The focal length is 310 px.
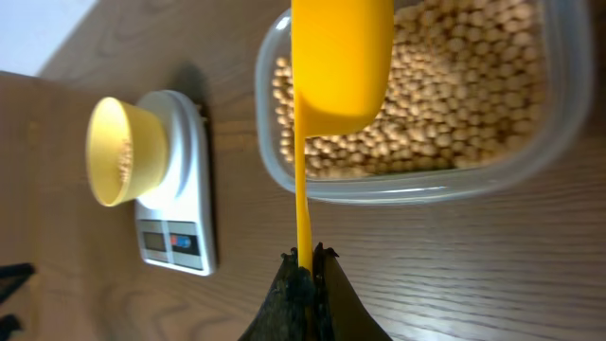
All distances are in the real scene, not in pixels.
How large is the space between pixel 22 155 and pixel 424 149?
43.96 inches

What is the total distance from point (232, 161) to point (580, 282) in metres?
0.285

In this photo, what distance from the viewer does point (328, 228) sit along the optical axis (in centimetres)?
25.4

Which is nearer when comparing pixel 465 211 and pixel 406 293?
pixel 465 211

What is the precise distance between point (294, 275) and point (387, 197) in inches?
3.18

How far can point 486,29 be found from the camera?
0.148m

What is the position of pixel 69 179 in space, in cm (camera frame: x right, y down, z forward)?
(-51.7, 2.4, 68.2)

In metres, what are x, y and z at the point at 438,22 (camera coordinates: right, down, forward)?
(0.073, -0.077, 0.160)

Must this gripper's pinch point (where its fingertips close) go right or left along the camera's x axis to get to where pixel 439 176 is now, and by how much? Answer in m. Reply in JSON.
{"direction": "right", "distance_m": 0.061}

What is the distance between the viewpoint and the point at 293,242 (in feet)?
0.909

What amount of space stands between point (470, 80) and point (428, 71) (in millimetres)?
22

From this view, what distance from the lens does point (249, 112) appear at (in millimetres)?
313

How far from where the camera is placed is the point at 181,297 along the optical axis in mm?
393

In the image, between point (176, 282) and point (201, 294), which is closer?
point (201, 294)

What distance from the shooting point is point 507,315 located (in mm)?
176

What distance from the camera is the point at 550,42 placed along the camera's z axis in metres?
0.112

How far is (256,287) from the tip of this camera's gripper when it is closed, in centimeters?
23.1

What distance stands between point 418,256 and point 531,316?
0.066m

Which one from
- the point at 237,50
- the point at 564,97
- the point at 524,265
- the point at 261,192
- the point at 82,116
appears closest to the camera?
the point at 564,97

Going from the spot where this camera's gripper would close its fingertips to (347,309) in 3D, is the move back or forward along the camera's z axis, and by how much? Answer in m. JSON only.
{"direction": "back", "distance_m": 0.032}

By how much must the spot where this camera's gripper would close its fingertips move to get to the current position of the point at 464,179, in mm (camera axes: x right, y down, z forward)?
(69, -30, 33)

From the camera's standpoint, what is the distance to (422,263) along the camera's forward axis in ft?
0.675

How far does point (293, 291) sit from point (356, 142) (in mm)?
123

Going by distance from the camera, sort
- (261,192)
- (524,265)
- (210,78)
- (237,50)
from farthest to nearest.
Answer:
(210,78) → (237,50) → (261,192) → (524,265)

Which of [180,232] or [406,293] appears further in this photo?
[180,232]

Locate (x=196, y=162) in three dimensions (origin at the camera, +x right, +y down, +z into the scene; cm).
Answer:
(-11.3, -0.7, 33.4)

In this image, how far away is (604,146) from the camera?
0.498ft
